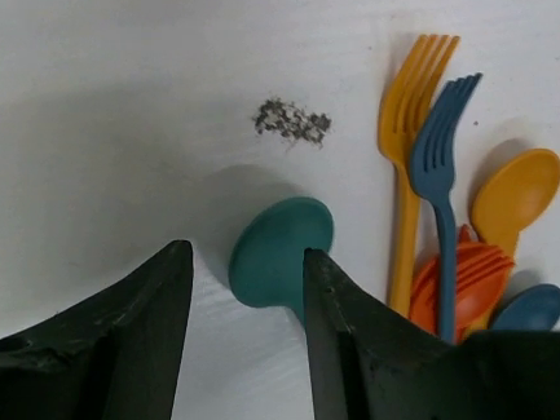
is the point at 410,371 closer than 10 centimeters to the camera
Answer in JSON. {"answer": true}
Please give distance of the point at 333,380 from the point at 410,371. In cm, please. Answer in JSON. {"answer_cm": 4.0}
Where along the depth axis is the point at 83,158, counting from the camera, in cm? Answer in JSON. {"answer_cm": 14.0}
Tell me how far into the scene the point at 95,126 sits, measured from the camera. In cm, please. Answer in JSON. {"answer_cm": 14.0}
